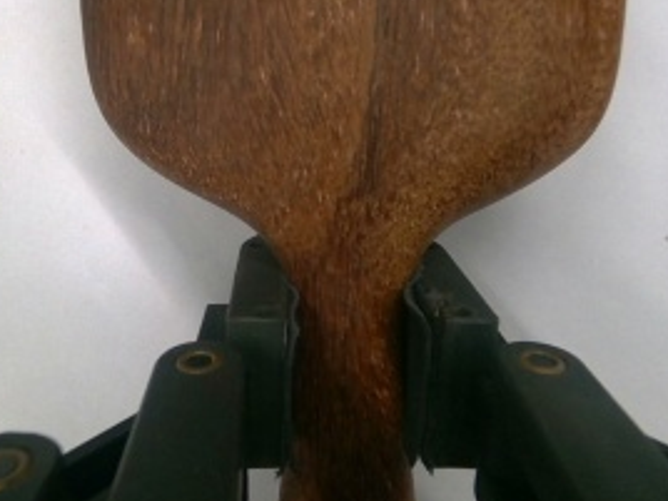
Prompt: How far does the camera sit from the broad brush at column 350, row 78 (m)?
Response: 0.066 m.

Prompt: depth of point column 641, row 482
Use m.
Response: 0.052 m.

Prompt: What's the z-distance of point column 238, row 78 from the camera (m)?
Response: 0.066 m.

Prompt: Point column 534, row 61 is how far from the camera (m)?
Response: 0.067 m.

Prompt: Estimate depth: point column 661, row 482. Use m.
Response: 0.052 m.

